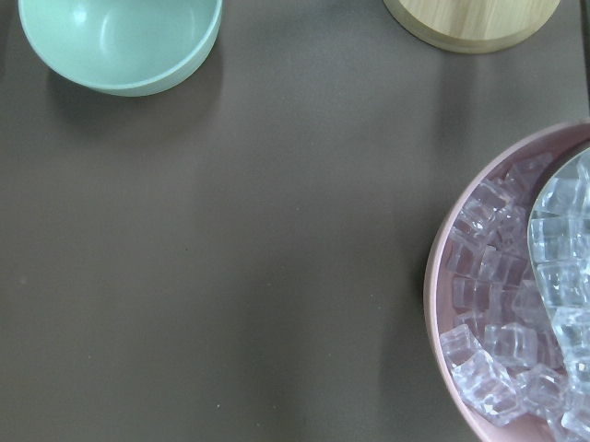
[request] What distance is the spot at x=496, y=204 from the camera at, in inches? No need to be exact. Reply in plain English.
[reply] The estimated depth of the spot at x=496, y=204 from the camera is 10 inches.
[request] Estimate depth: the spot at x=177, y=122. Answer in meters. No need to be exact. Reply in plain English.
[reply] The spot at x=177, y=122 is at a depth of 0.33 meters.
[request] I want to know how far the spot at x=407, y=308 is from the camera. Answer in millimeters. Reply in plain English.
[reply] Measured from the camera, the spot at x=407, y=308 is 315 millimeters away.
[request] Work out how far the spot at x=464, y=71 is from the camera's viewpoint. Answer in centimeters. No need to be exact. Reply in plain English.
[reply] In this image, the depth of the spot at x=464, y=71 is roughly 33 centimeters.
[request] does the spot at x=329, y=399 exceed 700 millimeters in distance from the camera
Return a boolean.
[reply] false
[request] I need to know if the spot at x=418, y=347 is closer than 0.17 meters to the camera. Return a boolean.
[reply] false
